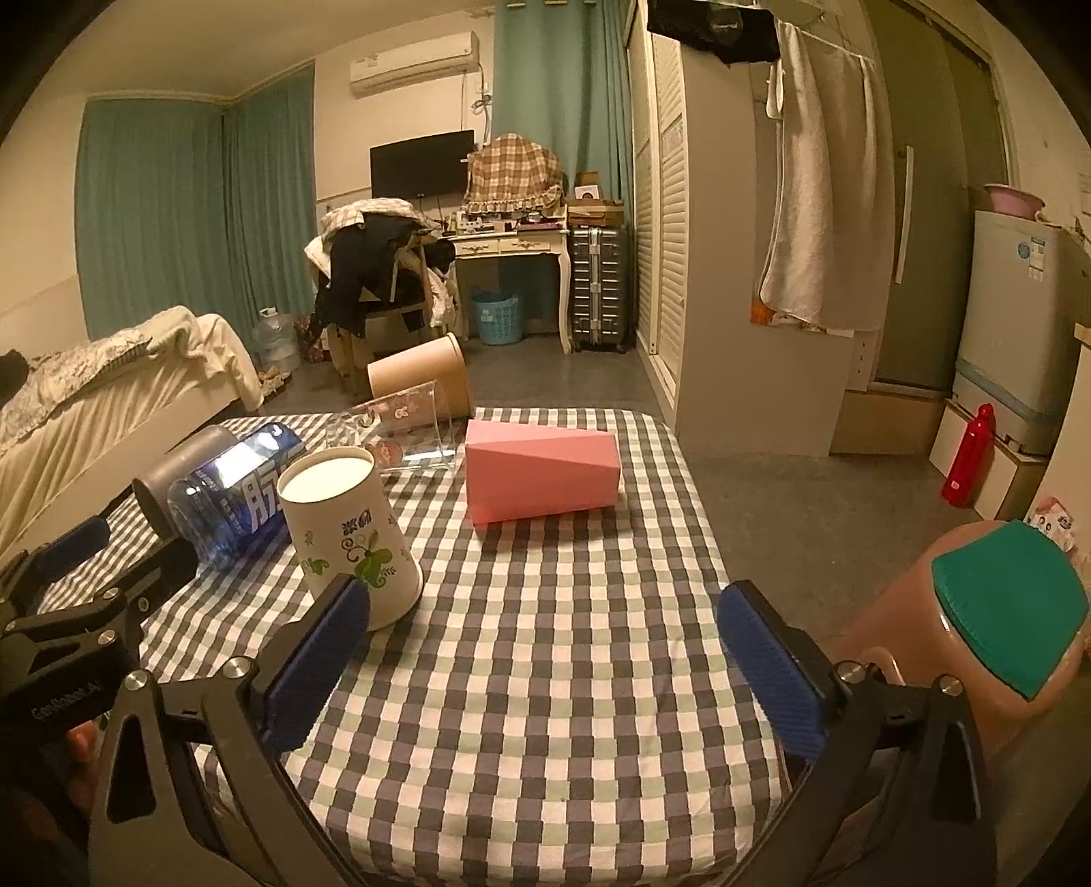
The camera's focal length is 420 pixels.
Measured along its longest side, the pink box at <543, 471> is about 3.8 in.
